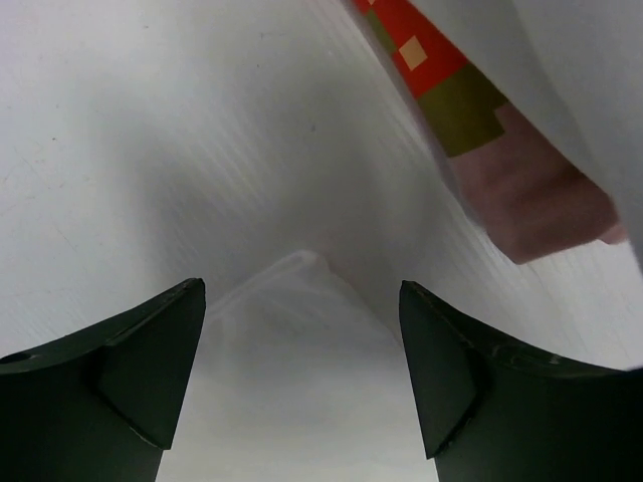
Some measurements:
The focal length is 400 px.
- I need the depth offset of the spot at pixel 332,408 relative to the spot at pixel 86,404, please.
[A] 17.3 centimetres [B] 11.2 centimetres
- [B]
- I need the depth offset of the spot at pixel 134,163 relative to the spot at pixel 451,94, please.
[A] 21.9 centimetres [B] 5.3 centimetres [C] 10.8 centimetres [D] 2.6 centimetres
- [B]
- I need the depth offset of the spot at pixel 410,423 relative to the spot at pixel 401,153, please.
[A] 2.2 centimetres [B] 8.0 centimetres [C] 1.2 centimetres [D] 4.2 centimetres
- [D]
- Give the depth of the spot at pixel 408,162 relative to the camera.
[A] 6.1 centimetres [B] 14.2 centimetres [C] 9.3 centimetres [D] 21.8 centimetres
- [B]
